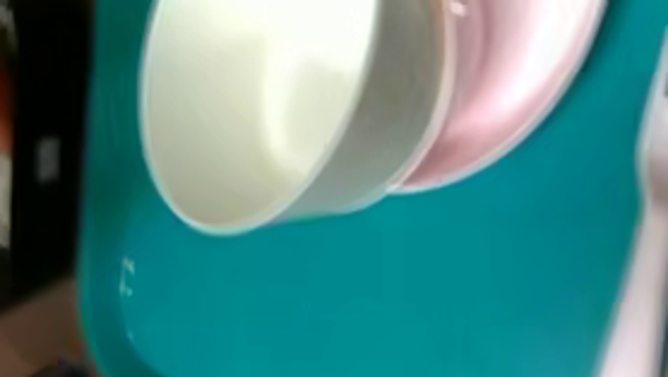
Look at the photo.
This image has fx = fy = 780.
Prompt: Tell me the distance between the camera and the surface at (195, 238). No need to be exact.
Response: Seen from the camera, the surface at (195, 238) lies at a depth of 38 cm.

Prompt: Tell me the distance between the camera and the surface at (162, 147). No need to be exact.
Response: Seen from the camera, the surface at (162, 147) lies at a depth of 27 cm.

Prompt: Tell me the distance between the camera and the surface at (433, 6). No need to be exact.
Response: Seen from the camera, the surface at (433, 6) lies at a depth of 21 cm.

